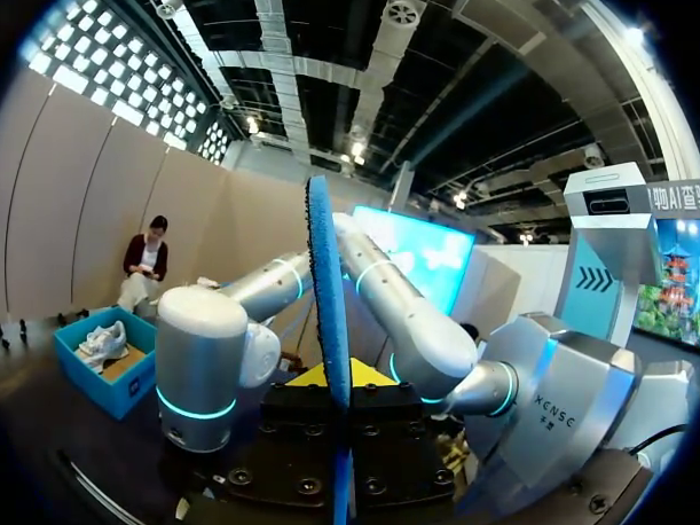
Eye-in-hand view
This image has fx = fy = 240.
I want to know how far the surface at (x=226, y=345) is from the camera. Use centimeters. Estimated at 18.5 centimeters.
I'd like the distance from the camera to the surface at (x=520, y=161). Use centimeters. About 416.4 centimeters.
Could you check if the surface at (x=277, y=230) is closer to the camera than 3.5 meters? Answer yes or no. yes
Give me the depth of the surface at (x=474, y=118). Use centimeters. It's 364.1 centimeters away.
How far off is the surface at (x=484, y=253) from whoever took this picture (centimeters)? 226.7 centimeters or so.
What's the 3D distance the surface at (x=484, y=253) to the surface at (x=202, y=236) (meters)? It comes to 3.132 meters.
